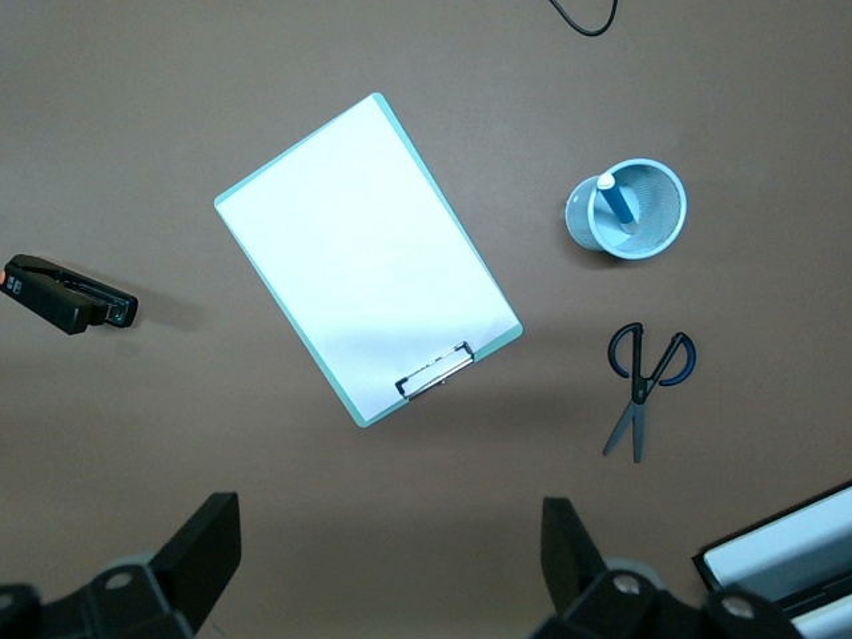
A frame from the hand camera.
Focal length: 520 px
Input: How far do I need to slide sideways to line up with the white clipboard seen at (344,225)?
Output: 7.9 cm to the left or so.
Input: How far left/right must the TCP travel to sit in line with the blue marker seen at (610,192)?
Output: Roughly 17.7 cm to the right.
Input: In the wrist-mounted camera's picture, how far above or below the tool's aim does the white clipboard seen at (344,225) appear?
Output: About 11.8 cm up.
Input: In the end effector's frame, where vertically is the blue marker seen at (610,192) compared with the gripper's line of pointing?
Output: Offset is 14.1 cm up.
Input: depth of the white clipboard seen at (344,225)
Output: Roughly 57.1 cm from the viewpoint.
